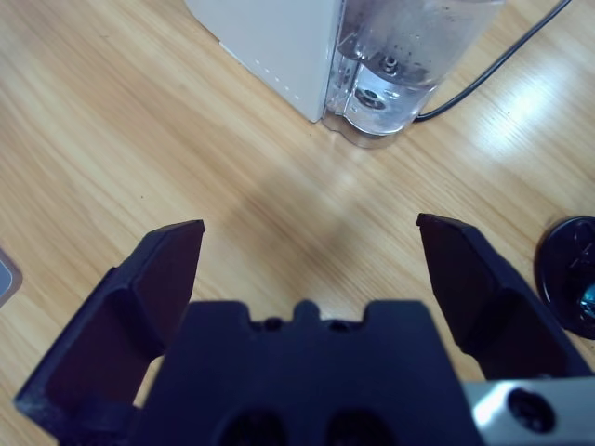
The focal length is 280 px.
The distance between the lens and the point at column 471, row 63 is 278 mm.
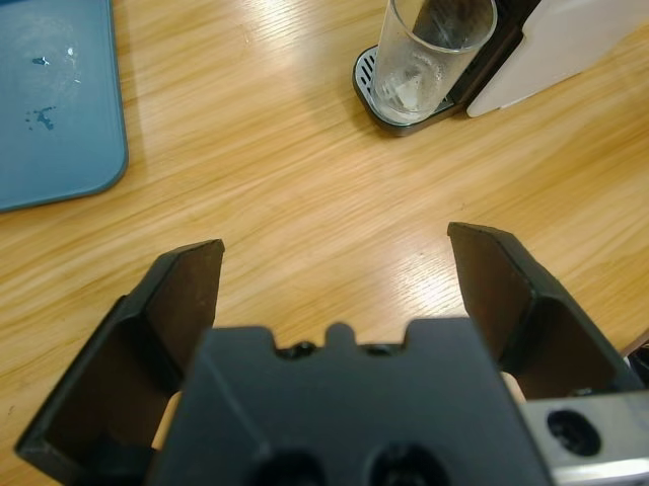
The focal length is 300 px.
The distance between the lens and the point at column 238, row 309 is 256 mm.
